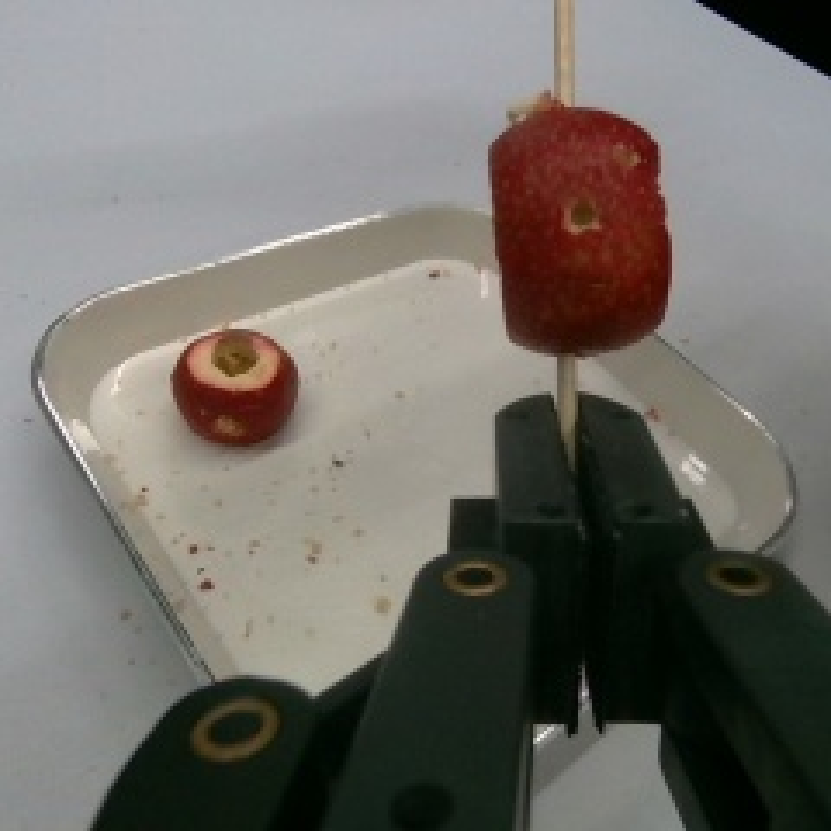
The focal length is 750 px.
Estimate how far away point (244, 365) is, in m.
0.186
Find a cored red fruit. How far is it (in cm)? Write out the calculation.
Pixel: (237, 379)
Endpoints: (174, 387), (296, 387)
Span in pixels = 296 - 174 = 122 px
Actual span: about 2.8 cm
Depth = focal length * actual span / span in pixels = 750 * 2.8 / 122 = 17.2 cm
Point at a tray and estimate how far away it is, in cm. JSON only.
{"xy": [282, 531], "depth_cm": 17.1}
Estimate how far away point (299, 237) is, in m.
0.219
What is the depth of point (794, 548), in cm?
20.1
